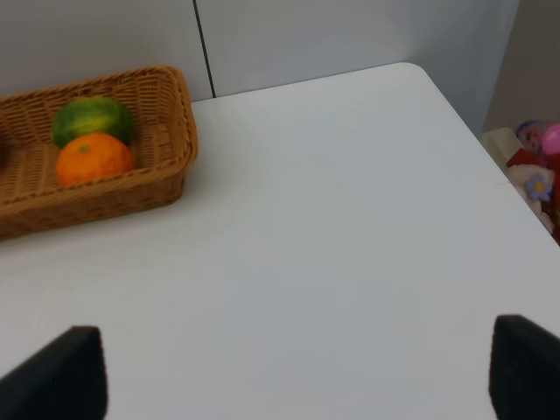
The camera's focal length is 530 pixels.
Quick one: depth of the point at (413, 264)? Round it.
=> It's roughly 46cm from the lens.
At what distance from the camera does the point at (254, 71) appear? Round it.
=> 66cm or so.
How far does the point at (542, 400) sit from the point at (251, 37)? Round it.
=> Estimated: 59cm.
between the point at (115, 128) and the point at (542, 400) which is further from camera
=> The point at (115, 128), by depth.
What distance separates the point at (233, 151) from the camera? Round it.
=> The camera is 59cm from the point at (233, 151).
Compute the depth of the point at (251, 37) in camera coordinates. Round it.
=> That's 63cm.
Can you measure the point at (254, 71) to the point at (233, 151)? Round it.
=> Straight line: 13cm.
